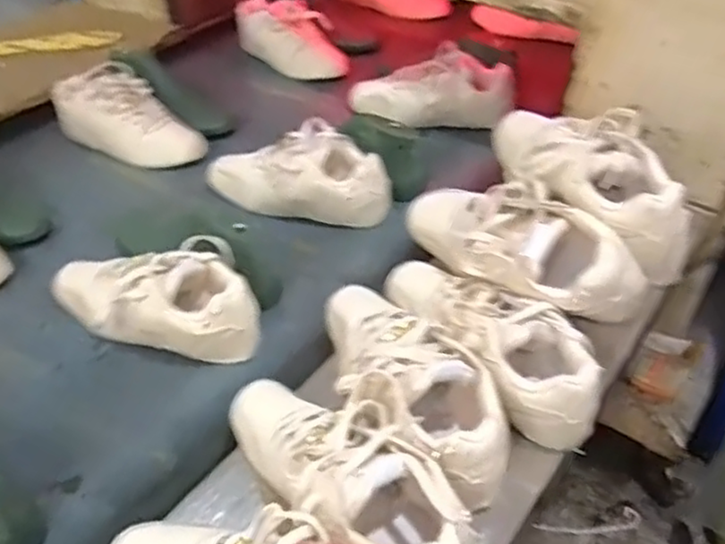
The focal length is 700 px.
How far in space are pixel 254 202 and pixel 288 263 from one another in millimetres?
124

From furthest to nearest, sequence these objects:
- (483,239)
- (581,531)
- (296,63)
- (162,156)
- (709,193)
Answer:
1. (581,531)
2. (296,63)
3. (162,156)
4. (709,193)
5. (483,239)

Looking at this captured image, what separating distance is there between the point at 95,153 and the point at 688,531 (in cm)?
137.2

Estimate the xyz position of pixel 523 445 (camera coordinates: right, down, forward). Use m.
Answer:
(0.149, 0.160, 0.642)

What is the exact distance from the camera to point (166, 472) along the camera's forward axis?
2.202 feet

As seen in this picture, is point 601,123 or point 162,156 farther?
point 162,156

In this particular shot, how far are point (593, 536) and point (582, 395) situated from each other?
3.387ft

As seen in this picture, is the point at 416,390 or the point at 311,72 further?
the point at 311,72

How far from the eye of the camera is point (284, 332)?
2.644 ft

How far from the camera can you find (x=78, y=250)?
935mm

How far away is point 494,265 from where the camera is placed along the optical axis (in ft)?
2.132

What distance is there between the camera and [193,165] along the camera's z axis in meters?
1.088

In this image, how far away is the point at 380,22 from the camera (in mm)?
1453

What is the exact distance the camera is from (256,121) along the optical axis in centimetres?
121.6

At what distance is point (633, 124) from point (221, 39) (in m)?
0.986

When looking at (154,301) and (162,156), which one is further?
(162,156)

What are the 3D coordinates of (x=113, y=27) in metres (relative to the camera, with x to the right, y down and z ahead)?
(-0.501, -0.492, 1.428)

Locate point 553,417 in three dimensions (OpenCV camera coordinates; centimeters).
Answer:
(16.4, 12.5, 59.5)

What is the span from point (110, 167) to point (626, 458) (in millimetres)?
1175

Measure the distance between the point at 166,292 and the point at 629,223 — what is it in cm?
46.5

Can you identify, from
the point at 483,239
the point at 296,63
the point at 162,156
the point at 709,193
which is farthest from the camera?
the point at 296,63

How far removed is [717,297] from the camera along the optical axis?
1536mm

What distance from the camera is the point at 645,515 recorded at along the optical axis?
1493 millimetres
